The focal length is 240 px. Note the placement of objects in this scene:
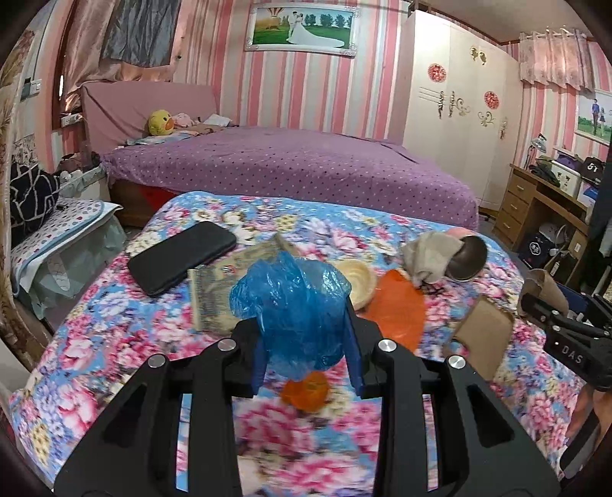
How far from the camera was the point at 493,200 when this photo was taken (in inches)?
85.77

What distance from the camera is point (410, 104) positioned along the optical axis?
1.849m

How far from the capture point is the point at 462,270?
0.318m

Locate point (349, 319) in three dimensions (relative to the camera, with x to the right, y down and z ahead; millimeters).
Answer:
(18, 32, 95)

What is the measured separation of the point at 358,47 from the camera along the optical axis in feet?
6.649

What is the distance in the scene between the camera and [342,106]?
2453 millimetres

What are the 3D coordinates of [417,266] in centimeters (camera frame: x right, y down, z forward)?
(15.0, 3.1, 29.3)

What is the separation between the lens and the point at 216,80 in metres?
2.322

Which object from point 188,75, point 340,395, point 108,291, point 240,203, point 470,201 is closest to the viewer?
point 340,395

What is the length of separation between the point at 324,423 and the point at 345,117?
2930 millimetres

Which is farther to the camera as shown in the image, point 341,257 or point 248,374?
point 341,257

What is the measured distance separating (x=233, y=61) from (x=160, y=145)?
1.990 m

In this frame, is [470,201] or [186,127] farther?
[186,127]

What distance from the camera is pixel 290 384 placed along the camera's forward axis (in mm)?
148

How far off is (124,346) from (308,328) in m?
0.195

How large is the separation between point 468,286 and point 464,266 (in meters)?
0.039

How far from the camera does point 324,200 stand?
39.35 inches

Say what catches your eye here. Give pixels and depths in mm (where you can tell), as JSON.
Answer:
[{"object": "black case", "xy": [180, 256], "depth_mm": 270}, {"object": "floral table", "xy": [96, 344]}, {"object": "snack wrapper", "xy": [214, 291], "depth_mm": 231}, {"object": "crumpled blue plastic bag", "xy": [293, 306], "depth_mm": 97}]
